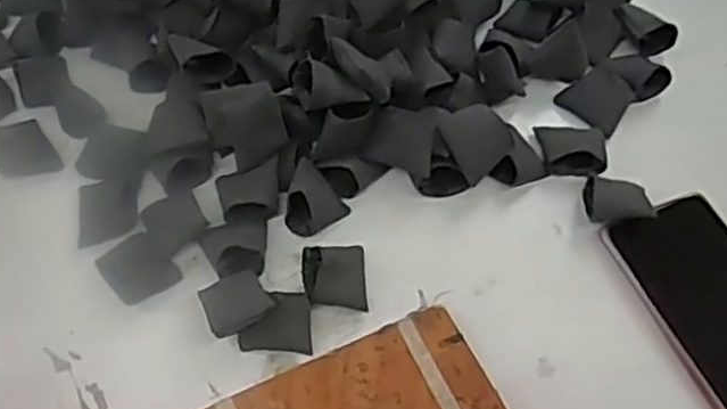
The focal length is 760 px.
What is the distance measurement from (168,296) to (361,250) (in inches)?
4.66

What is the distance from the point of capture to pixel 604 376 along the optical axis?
1.481 ft

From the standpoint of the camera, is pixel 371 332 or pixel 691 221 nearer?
pixel 371 332

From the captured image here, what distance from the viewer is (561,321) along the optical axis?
1.519ft

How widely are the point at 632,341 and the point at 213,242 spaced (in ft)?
0.815

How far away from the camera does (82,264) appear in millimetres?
436

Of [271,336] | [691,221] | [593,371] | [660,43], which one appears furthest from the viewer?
[660,43]

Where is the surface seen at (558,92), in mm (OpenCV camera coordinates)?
(132, -78, 546)

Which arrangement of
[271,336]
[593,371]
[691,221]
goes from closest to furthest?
[271,336]
[593,371]
[691,221]

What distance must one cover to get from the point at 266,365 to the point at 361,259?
86 mm

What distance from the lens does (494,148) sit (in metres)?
0.485

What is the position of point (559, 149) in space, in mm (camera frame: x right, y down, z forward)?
(123, -36, 508)

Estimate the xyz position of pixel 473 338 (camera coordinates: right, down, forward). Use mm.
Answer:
(61, 76, 450)

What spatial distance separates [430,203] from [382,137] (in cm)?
5.3

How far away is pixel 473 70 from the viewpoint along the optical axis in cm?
53.9

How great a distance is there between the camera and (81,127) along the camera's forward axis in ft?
1.582

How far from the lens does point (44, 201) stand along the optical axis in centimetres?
45.1

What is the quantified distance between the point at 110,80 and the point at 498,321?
0.297 metres

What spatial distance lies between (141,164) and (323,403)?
7.38 inches

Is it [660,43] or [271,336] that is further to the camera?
[660,43]

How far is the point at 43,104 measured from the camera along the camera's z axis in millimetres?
488

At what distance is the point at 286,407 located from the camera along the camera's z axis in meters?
0.403

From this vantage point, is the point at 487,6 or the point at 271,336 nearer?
the point at 271,336
